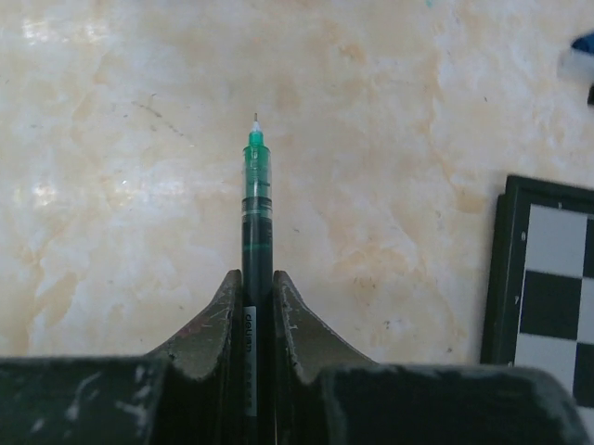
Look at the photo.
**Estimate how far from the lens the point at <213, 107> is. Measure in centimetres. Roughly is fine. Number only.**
22

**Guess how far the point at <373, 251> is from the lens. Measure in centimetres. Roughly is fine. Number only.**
23

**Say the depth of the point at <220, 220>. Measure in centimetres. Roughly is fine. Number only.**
22

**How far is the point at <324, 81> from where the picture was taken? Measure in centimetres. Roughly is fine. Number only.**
23

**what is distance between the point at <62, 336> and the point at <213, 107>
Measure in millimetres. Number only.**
146

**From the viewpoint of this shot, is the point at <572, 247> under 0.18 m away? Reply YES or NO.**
NO

